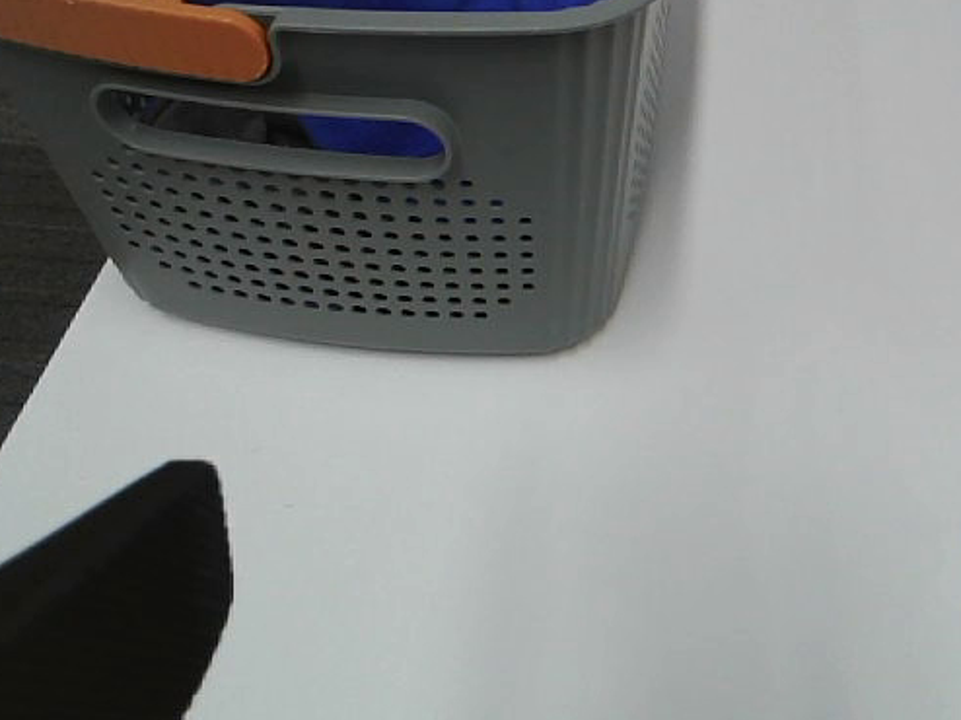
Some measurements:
**Find: distance between gripper tips and the grey basket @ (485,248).**
26.2 cm

